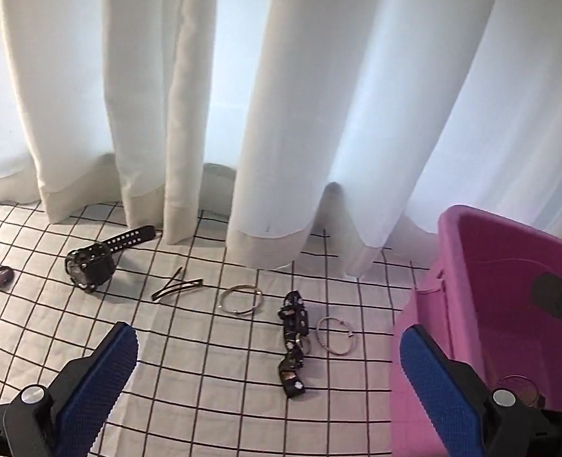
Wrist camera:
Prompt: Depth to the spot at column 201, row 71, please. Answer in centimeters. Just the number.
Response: 27.7

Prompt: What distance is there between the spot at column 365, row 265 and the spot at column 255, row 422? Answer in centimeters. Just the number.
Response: 24.1

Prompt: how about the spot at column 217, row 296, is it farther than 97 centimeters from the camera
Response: No

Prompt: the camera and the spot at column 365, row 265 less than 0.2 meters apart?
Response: No

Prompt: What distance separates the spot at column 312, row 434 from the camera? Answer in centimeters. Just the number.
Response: 30.1

